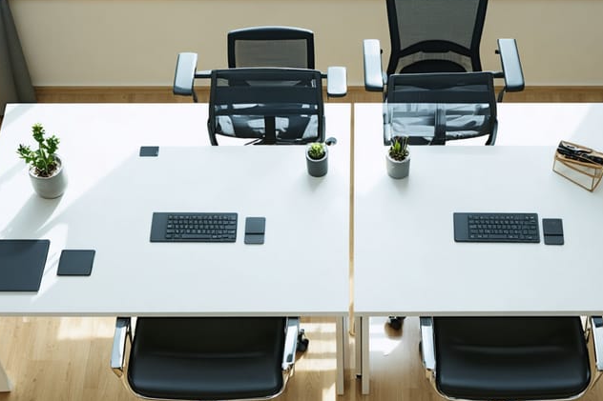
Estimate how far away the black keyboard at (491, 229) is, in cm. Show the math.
Endpoints: (453, 227), (540, 228)
Physical size ~ 32.2 cm
Size in pixels = sqrt((540 - 453)**2 + (228 - 227)**2) = 87 px
Focal length ~ 860 px
Distance from the camera = focal length * physical size / size in pixels = 860 * 32.2 / 87 = 318.3 cm
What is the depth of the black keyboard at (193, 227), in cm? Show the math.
Endpoints: (150, 227), (237, 227)
Physical size ~ 32.1 cm
Size in pixels = 237 - 150 = 87 px
Distance from the camera = focal length * physical size / size in pixels = 860 * 32.1 / 87 = 317.3 cm
